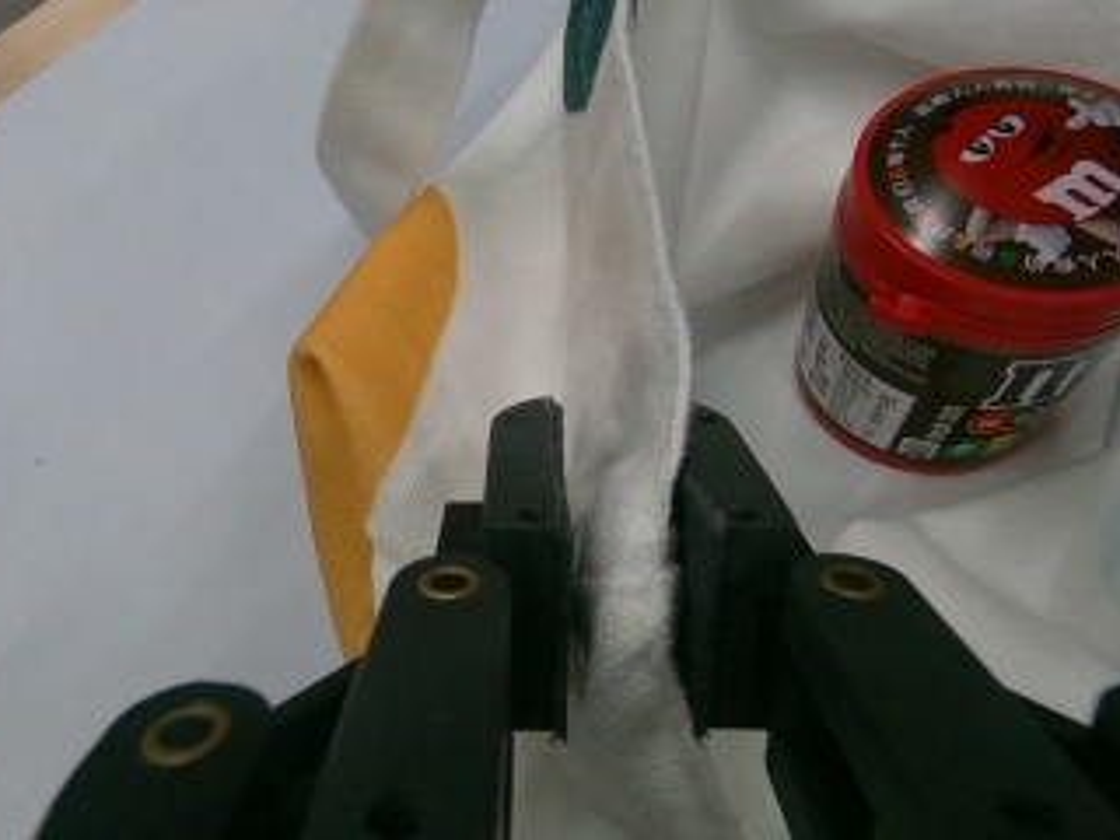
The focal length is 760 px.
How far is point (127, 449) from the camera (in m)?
0.233
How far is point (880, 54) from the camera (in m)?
0.203
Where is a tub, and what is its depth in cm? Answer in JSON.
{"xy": [1009, 264], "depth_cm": 13.6}
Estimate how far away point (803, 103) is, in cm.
21.6
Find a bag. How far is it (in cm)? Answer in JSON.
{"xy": [607, 330], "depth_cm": 11.7}
